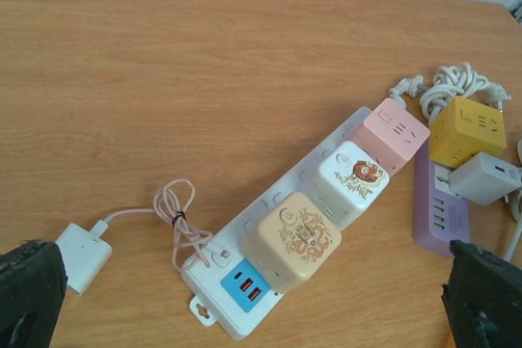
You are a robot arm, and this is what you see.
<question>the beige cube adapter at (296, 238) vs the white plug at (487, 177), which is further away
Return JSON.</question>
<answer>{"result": "white plug"}</answer>
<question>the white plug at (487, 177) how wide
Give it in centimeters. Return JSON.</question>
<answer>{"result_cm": 6}</answer>
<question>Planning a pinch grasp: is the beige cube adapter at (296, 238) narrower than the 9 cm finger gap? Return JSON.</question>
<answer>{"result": true}</answer>
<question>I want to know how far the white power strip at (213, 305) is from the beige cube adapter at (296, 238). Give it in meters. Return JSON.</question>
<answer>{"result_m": 0.09}</answer>
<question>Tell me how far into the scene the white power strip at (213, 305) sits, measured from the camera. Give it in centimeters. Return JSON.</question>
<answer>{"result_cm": 33}</answer>
